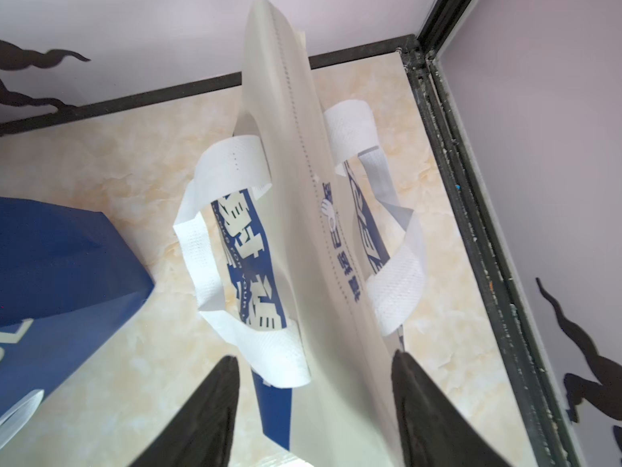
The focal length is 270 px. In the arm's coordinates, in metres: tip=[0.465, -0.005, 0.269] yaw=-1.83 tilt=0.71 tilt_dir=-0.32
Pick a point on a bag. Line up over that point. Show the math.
Bag: at (45, 282)
Where the gripper would land: (305, 311)
Offset right in the picture ≈ -0.198 m
Offset up in the picture ≈ 0.029 m
Picture right, in the arm's axes = (cos(yaw), sin(yaw)) = (cos(-1.83), sin(-1.83)) = (-0.256, -0.967)
Picture up, in the arm's axes = (-sin(yaw), cos(yaw)) = (0.967, -0.256)
Move = offset right × picture right + offset up × picture up = -0.198 × (-0.256, -0.967) + 0.029 × (0.967, -0.256) = (0.079, 0.184) m
New position = tip + move = (0.465, -0.005) + (0.079, 0.184) = (0.544, 0.179) m
Distance to move = √(0.079² + 0.184²) = 0.200 m
Lined up to begin with (within 0.02 m)? 0.200 ≥ 0.02, so no
